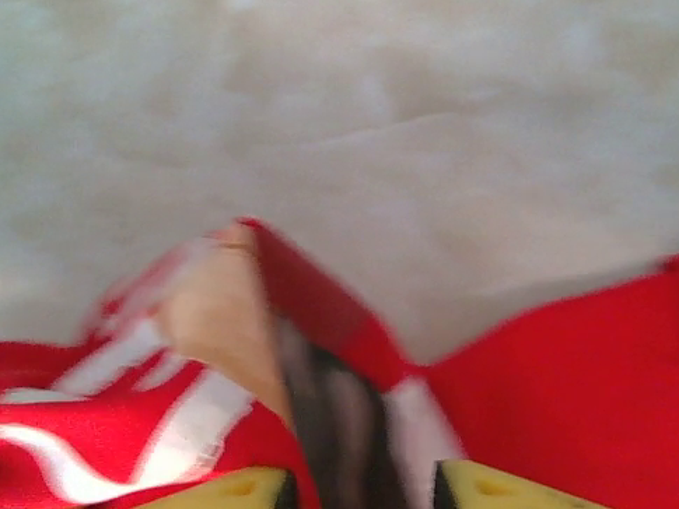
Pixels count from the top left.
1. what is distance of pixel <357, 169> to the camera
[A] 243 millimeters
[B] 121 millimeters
A
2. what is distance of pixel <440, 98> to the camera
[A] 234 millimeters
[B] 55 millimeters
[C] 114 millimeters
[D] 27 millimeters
A
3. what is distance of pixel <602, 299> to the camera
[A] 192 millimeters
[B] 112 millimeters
A
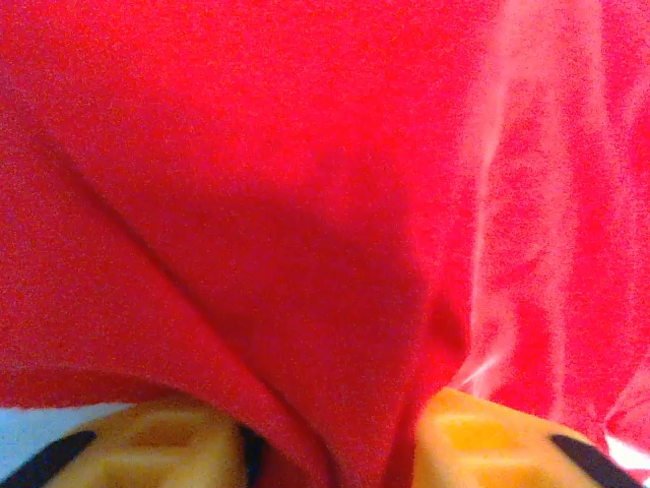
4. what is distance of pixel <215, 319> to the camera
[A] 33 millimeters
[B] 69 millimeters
B
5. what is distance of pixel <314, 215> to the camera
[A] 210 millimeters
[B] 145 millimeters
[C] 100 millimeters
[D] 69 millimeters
D
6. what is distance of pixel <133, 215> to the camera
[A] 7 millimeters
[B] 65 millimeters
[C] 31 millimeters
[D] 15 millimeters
B
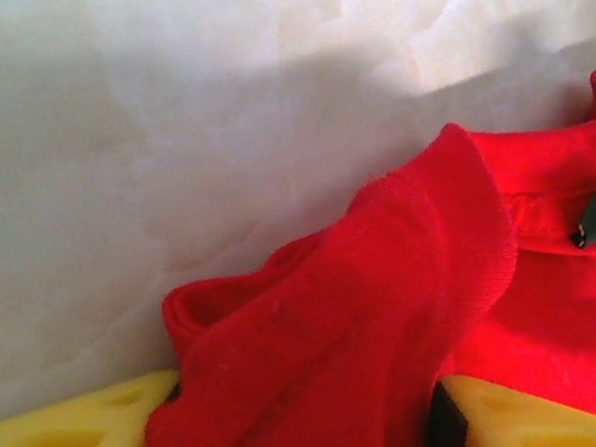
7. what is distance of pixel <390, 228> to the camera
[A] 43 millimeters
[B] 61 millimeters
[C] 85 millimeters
C
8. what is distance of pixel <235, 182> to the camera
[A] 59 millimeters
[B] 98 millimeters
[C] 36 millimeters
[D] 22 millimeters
B
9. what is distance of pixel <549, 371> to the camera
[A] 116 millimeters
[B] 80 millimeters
A
